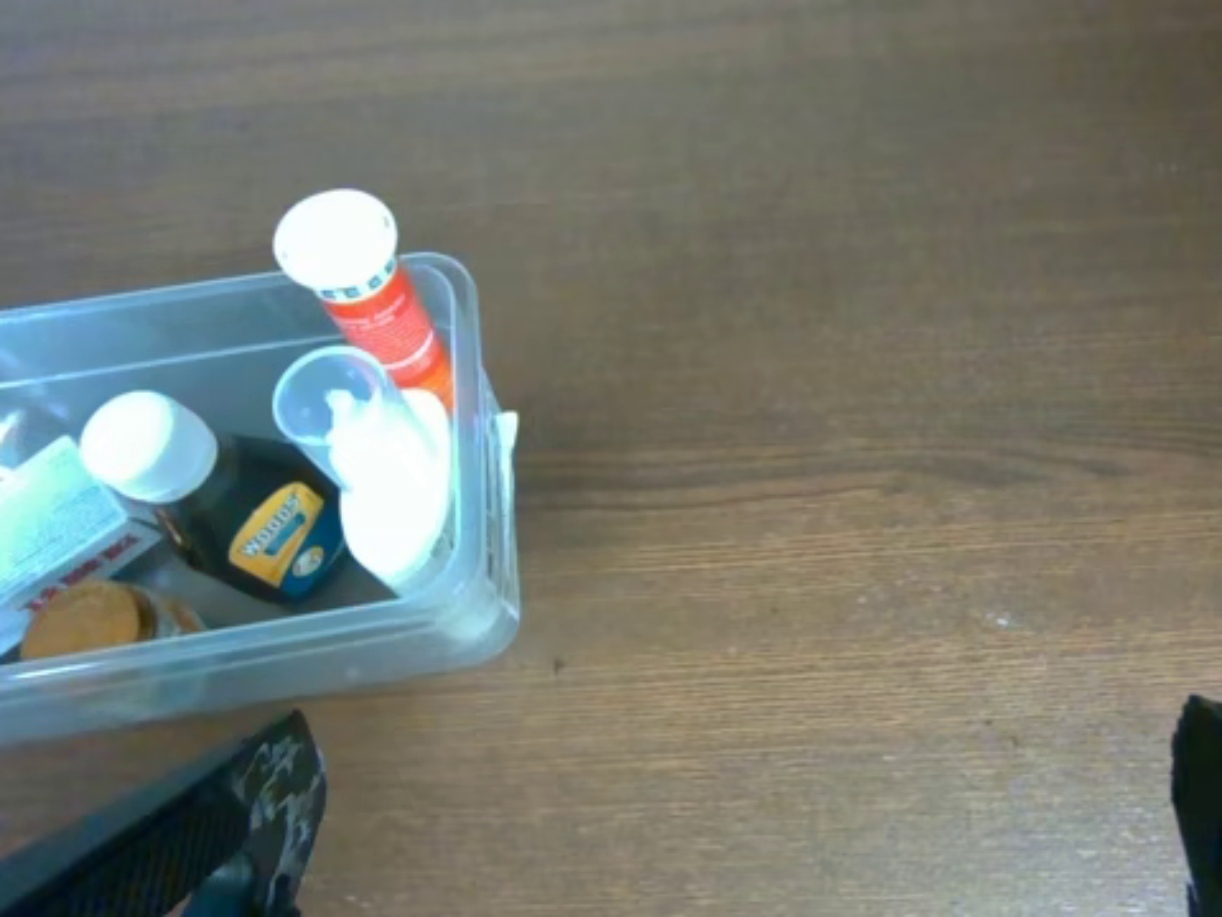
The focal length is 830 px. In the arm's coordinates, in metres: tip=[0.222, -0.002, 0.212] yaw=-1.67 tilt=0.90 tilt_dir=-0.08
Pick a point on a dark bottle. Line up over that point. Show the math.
Dark bottle: pixel (238, 492)
Going straight down, the gripper lands at: (729, 839)
Offset right in the image ≈ -0.164 m
Offset up in the image ≈ 0.100 m
Image right, in the arm's axes = (cos(yaw), sin(yaw)) = (cos(-1.67), sin(-1.67)) = (-0.099, -0.995)
Image up, in the arm's axes = (-sin(yaw), cos(yaw)) = (0.995, -0.099)
Move = offset right · image right + offset up · image up = -0.164 · (-0.099, -0.995) + 0.100 · (0.995, -0.099) = (0.116, 0.153) m
Target = tip + move = (0.222, -0.002) + (0.116, 0.153) = (0.338, 0.151) m
Length of the move = √(0.116² + 0.153²) = 0.192 m
Lined up to begin with (within 0.02 m)? 0.192 ≥ 0.02, so no
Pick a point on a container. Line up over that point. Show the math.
Container: pixel (16, 370)
Going straight down, the gripper lands at: (729, 839)
Offset right in the image ≈ -0.272 m
Offset up in the image ≈ 0.157 m
Image right, in the arm's axes = (cos(yaw), sin(yaw)) = (cos(-1.67), sin(-1.67)) = (-0.099, -0.995)
Image up, in the arm's axes = (-sin(yaw), cos(yaw)) = (0.995, -0.099)
Move = offset right · image right + offset up · image up = -0.272 · (-0.099, -0.995) + 0.157 · (0.995, -0.099) = (0.183, 0.255) m
Target = tip + move = (0.222, -0.002) + (0.183, 0.255) = (0.405, 0.253) m
Length of the move = √(0.183² + 0.255²) = 0.314 m
Lined up to begin with (within 0.02 m)? 0.314 ≥ 0.02, so no
